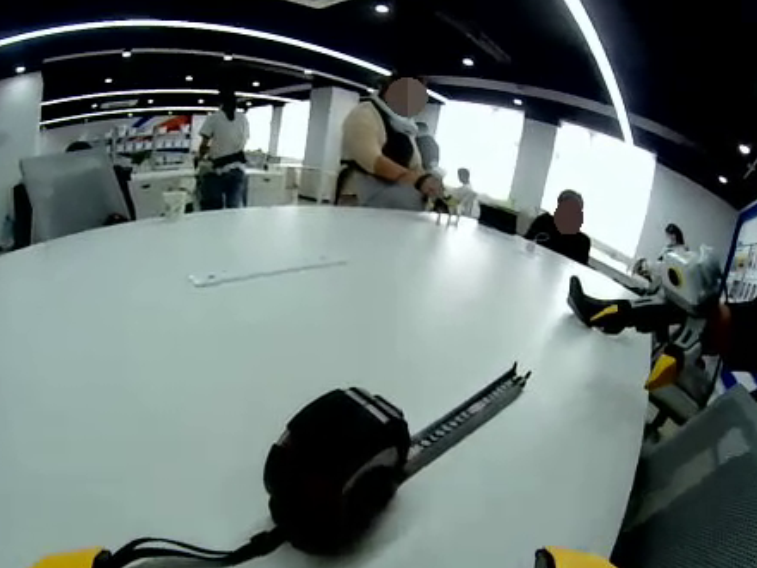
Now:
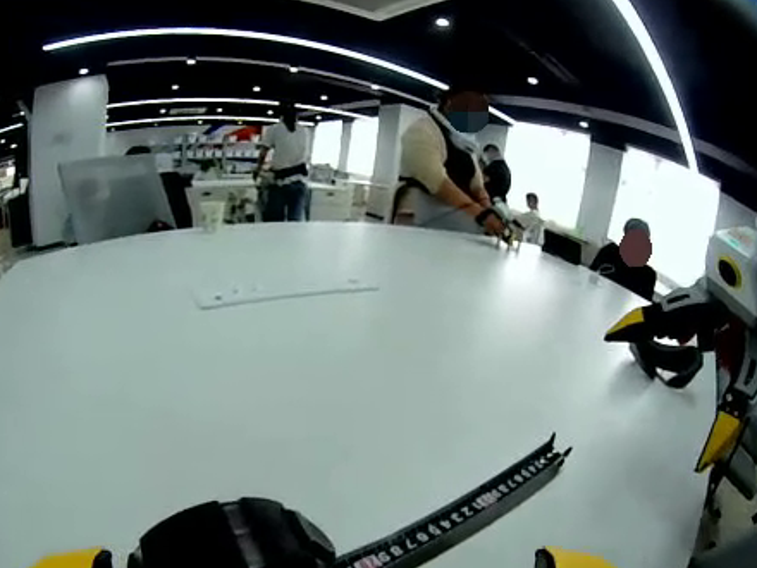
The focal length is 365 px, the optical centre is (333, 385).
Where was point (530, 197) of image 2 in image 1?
[462, 171]
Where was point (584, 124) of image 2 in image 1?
[518, 102]
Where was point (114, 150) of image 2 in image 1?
[49, 149]
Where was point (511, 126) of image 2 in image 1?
[444, 104]
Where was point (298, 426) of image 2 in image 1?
[320, 368]
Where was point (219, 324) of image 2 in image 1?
[219, 298]
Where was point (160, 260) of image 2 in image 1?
[135, 248]
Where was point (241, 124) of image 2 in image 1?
[171, 115]
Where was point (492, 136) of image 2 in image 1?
[424, 115]
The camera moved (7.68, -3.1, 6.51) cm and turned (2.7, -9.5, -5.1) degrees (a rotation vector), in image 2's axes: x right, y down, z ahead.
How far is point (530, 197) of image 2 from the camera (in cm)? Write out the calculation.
In image 1: (462, 171)
Lens distortion: too large to triangulate
Depth ≈ 413.0 cm
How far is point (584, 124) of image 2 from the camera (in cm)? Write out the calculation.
In image 1: (518, 102)
Lens distortion: too large to triangulate
Depth ≈ 332.2 cm
